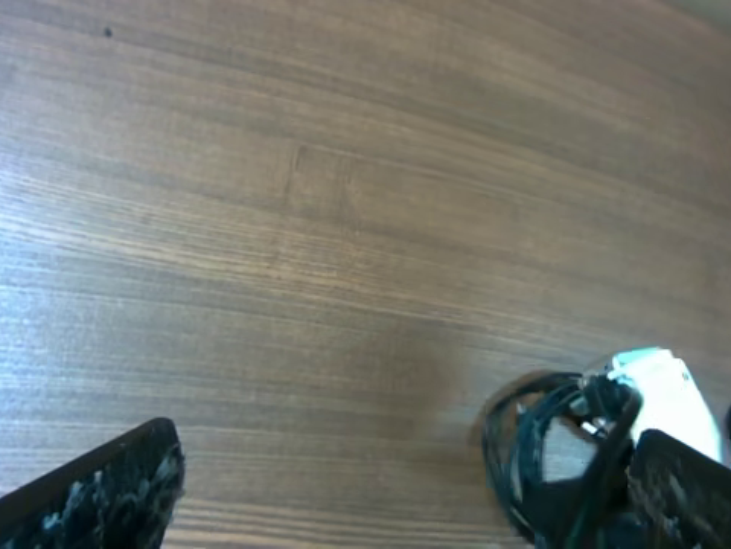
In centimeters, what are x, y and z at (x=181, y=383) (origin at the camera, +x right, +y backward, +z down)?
(-10.0, -28.4, 6.0)

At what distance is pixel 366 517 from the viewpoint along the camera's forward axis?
29.0 centimetres

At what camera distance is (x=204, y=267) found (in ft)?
0.994

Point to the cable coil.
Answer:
(535, 449)

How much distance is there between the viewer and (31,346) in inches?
10.63

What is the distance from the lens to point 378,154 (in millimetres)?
354

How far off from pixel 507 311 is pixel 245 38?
0.265 metres

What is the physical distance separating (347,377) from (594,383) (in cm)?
14.4

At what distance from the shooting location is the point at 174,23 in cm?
33.8

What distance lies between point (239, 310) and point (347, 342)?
68 mm

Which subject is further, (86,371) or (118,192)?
(118,192)

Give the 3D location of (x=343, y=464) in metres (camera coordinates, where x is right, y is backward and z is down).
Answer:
(-0.012, -0.295, 0.112)

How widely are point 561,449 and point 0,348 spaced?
1.111 feet

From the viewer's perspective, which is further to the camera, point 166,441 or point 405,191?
point 405,191

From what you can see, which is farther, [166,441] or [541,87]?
[541,87]

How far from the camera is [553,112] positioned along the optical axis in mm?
412

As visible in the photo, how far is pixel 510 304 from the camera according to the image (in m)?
0.352

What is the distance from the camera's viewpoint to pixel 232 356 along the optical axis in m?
0.294
